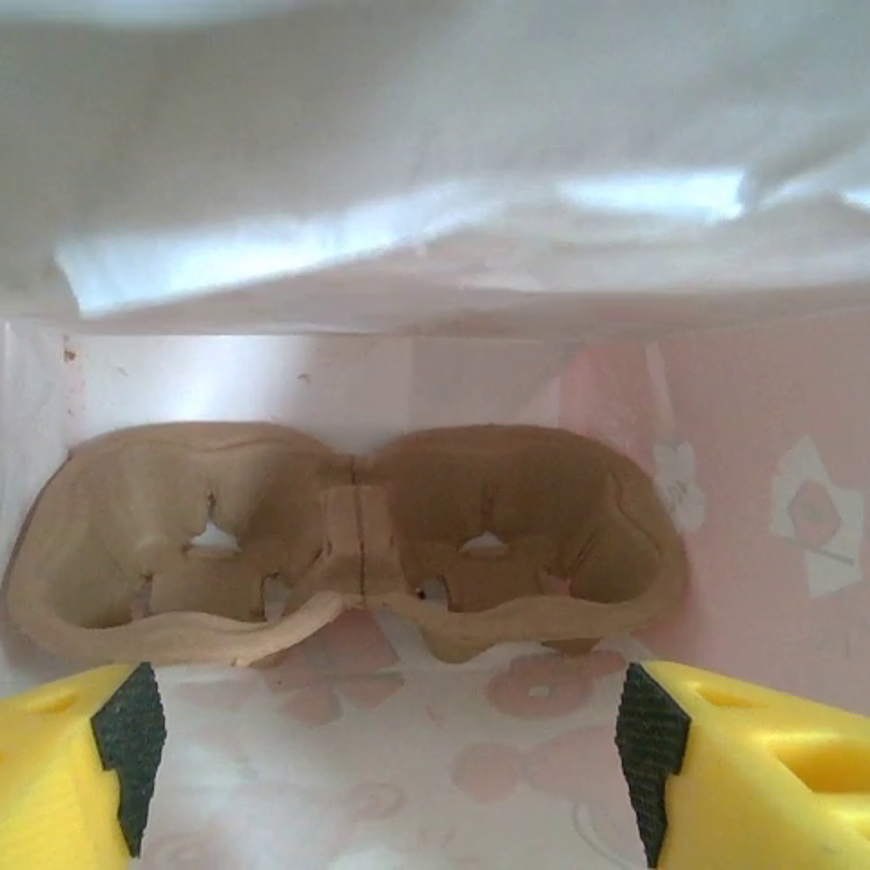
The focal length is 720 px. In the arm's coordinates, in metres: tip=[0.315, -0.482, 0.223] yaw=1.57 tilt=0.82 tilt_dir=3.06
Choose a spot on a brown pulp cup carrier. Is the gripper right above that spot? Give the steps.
Brown pulp cup carrier: pixel (542, 502)
Going straight down, the gripper lands at: (348, 704)
Gap right in the image ≈ 0.078 m
Gap up in the image ≈ 0.076 m
Image right, in the arm's axes = (cos(yaw), sin(yaw)) = (cos(1.57), sin(1.57)) = (0.001, 1.000)
Image up, in the arm's axes = (-sin(yaw), cos(yaw)) = (-1.000, 0.001)
Move = gap right × image right + gap up × image up = 0.078 × (0.001, 1.000) + 0.076 × (-1.000, 0.001) = (-0.076, 0.078) m
New position = tip + move = (0.315, -0.482) + (-0.076, 0.078) = (0.239, -0.404) m
Distance to move = √((-0.076)² + 0.078²) = 0.109 m
Lined up (within 0.02 m)? 0.109 ≥ 0.02, so no
